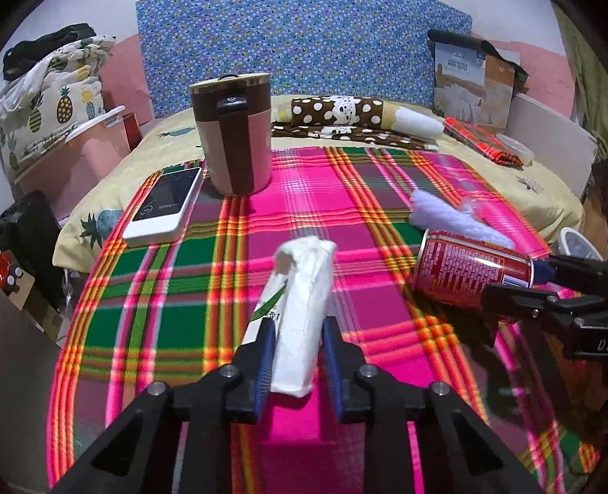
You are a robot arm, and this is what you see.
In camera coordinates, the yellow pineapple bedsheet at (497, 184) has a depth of 0.51m.
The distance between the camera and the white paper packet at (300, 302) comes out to 0.11m.
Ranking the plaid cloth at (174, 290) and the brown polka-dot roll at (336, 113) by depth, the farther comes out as the brown polka-dot roll.
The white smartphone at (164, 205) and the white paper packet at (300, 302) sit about 0.21m from each other.
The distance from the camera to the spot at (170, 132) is 0.78m.
